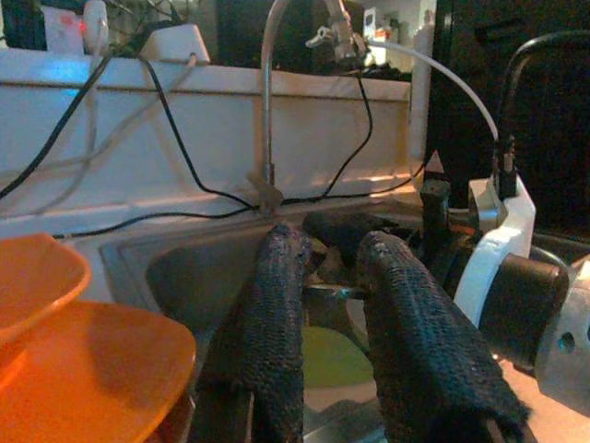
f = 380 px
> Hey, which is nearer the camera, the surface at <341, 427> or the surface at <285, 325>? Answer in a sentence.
Between the surface at <341, 427> and the surface at <285, 325>, the one closer to the camera is the surface at <285, 325>.
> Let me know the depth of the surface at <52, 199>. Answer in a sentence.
In this image, the depth of the surface at <52, 199> is roughly 0.506 meters.
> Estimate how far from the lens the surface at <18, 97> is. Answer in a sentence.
The camera sees the surface at <18, 97> at a depth of 0.450 meters.
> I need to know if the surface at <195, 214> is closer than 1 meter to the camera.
Yes
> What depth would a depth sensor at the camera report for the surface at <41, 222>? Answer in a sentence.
The depth of the surface at <41, 222> is 0.498 meters.
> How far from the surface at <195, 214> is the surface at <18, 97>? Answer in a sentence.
The 3D distance between the surface at <18, 97> and the surface at <195, 214> comes to 0.273 meters.
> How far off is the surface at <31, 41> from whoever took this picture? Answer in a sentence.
From the viewpoint of this photo, the surface at <31, 41> is 0.489 meters away.
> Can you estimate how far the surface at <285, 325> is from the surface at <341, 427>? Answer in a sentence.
From the surface at <341, 427> to the surface at <285, 325> it is 0.170 meters.
